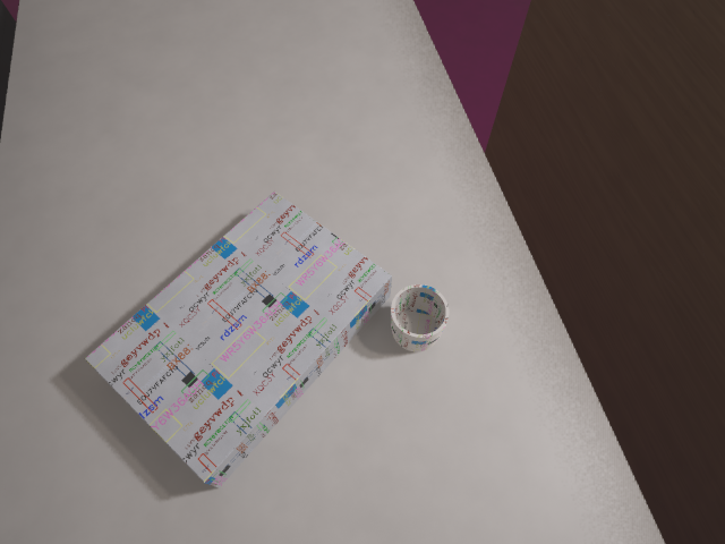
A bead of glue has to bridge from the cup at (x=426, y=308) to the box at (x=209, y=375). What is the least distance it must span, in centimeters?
1.6

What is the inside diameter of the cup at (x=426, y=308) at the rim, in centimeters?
4.9

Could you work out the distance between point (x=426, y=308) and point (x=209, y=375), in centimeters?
22.2

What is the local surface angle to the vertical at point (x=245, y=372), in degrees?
90

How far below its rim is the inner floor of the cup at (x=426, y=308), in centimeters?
4.6

